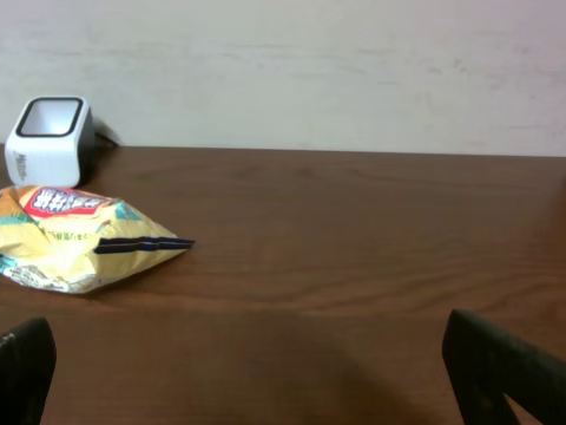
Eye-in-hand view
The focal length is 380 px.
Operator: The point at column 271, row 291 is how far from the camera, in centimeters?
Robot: 34.5 centimeters
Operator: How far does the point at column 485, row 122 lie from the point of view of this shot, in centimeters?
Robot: 62.2 centimeters
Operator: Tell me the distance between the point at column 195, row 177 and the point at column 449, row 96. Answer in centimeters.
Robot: 39.6 centimeters
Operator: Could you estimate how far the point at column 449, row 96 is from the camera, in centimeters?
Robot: 59.6 centimeters
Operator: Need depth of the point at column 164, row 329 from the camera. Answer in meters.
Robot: 0.297 meters
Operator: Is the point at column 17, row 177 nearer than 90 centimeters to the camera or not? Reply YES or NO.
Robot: YES
